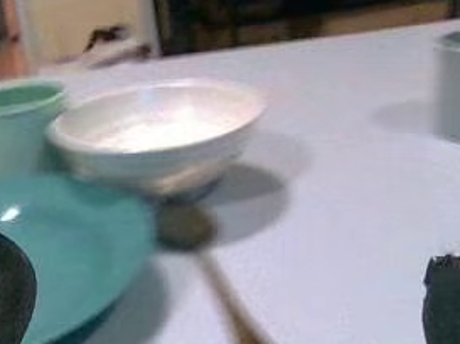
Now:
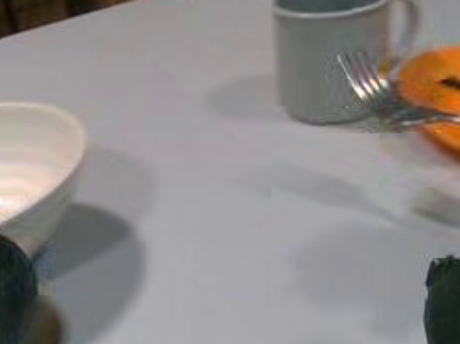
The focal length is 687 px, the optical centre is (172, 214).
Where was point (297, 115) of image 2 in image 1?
[449, 132]
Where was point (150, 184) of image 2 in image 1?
[309, 160]
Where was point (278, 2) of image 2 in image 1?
[443, 38]
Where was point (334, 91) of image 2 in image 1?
out of view
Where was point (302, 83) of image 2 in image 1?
[453, 102]
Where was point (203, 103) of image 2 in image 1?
[370, 113]
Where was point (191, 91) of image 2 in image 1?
[364, 104]
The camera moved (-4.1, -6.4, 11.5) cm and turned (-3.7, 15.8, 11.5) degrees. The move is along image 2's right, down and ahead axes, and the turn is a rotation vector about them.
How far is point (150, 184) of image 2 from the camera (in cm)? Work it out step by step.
In image 1: (309, 160)
Lens distortion: small
Corrected for the turn = (309, 160) rotated by (3.7, -15.8, -11.5) degrees = (101, 109)
Shift in y = 109 - 184 = -75 px
Pixels from centre = 109 - 214 = -105 px
Depth = (focal length × move down - pixels from centre × move ahead) / shift = (687 × (-6.4) - (-105) × 11.5) / (-75) = (-4396.8 - (-1207.5)) / (-75) = -3189.3 / (-75) = 42.5 cm
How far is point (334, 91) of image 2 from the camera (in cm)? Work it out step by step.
In image 1: out of view, so can't triangulate
Depth by eye ≈ 43.4 cm
